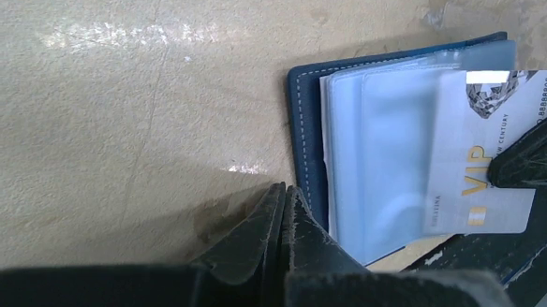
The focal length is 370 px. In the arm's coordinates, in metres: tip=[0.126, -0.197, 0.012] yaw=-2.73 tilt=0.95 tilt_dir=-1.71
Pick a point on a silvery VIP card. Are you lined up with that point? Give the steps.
Silvery VIP card: at (488, 109)
Going straight down, the gripper lands at: (281, 191)
Error right in the image ≈ 0.085 m
Error up in the image ≈ 0.035 m
Image right, in the arm's axes = (cos(yaw), sin(yaw)) = (cos(-2.73), sin(-2.73)) = (-0.916, -0.400)
Image up, in the arm's axes = (-sin(yaw), cos(yaw)) = (0.400, -0.916)
Move = error right · image right + error up · image up = 0.085 · (-0.916, -0.400) + 0.035 · (0.400, -0.916) = (-0.064, -0.066) m
Goal = tip + move = (0.126, -0.197) + (-0.064, -0.066) = (0.062, -0.263) m
Length of the move = √((-0.064)² + (-0.066)²) = 0.092 m
Lined up (within 0.02 m)? 0.092 ≥ 0.02, so no
